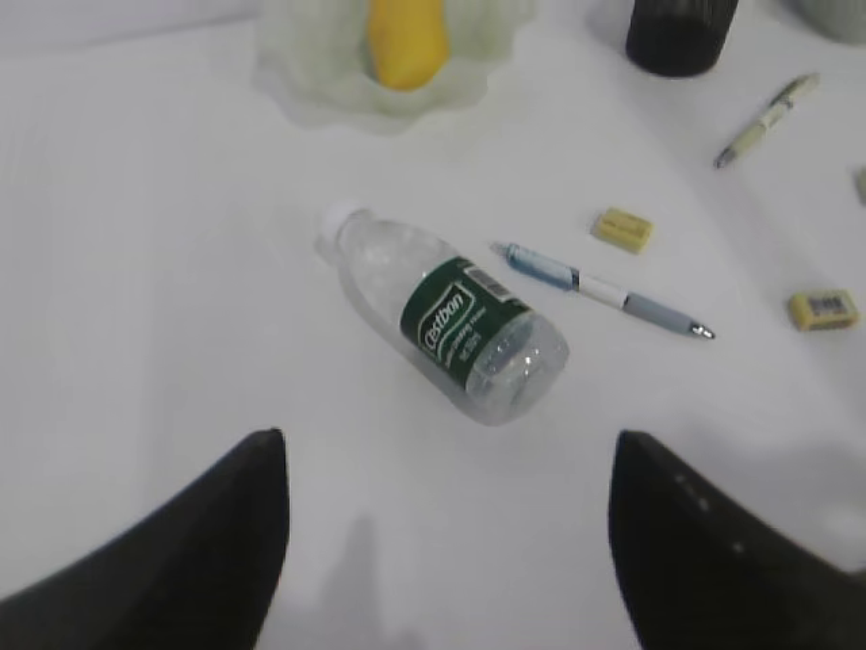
Query: What's the bottle at (494, 345)'s width?
a: 0.5 in
b: 0.2 in
c: 1.0 in
d: 2.2 in
Result: d
